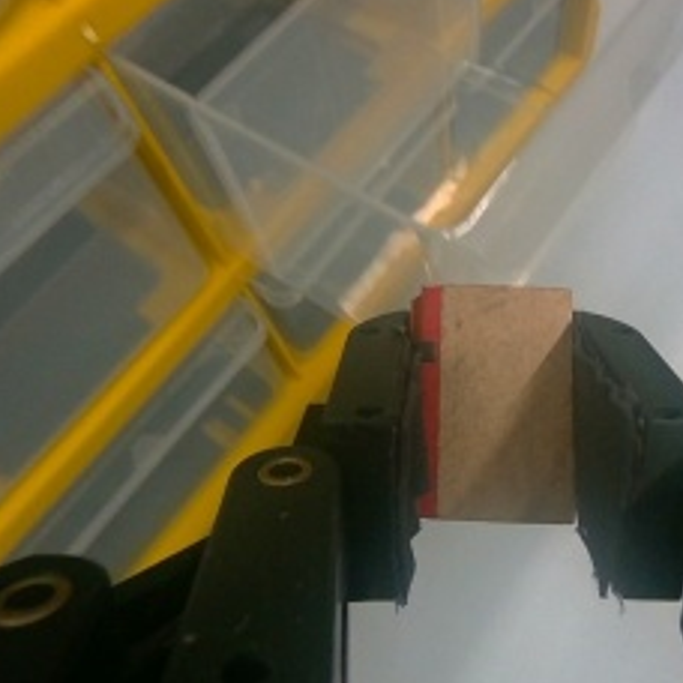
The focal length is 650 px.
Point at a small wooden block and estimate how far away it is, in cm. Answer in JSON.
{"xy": [504, 340], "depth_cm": 9.1}
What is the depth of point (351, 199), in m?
0.128
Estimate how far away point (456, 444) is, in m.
0.094
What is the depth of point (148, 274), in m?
0.186
